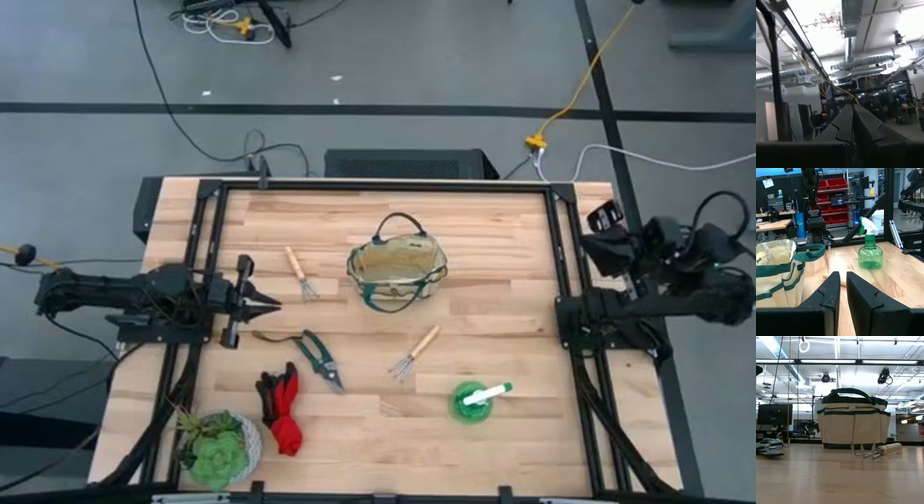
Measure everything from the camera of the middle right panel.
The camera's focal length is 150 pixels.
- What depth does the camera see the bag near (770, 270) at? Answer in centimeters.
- Around 24.8 cm
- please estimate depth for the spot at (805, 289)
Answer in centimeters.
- Around 43.1 cm
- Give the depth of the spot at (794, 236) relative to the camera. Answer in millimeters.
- Around 2255 mm
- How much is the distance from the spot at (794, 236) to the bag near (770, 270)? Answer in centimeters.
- Around 210.6 cm
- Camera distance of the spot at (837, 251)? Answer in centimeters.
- Around 70.1 cm
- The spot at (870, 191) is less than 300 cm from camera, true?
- No
